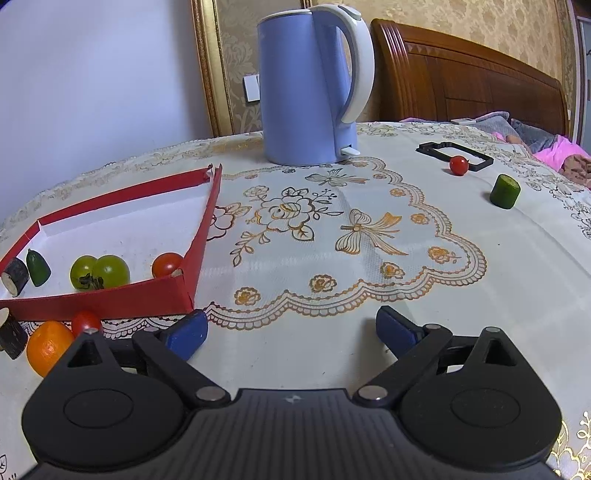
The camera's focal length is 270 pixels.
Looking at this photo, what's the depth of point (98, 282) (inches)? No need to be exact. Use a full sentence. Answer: Point (98, 282) lies at roughly 7 inches from the camera.
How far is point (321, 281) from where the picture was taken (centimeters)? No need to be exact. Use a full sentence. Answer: Relative to the camera, point (321, 281) sits at a depth of 19 centimeters.
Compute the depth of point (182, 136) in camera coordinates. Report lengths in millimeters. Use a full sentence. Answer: The camera sees point (182, 136) at a depth of 863 millimeters.
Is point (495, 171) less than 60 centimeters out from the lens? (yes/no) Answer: yes
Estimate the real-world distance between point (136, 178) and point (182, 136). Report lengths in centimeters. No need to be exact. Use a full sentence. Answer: The direct distance between point (136, 178) and point (182, 136) works out to 51 centimeters.
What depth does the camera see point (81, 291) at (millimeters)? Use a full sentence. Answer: Point (81, 291) is at a depth of 180 millimeters.
